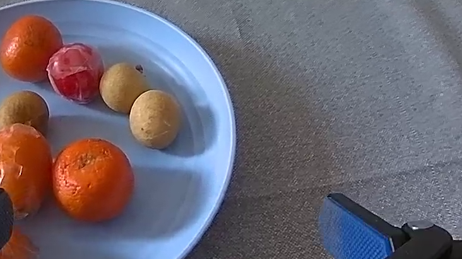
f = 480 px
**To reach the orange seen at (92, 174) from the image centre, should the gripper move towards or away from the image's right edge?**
away from

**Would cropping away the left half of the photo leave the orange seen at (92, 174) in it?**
no

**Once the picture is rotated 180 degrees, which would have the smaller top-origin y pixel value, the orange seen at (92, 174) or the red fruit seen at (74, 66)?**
the orange

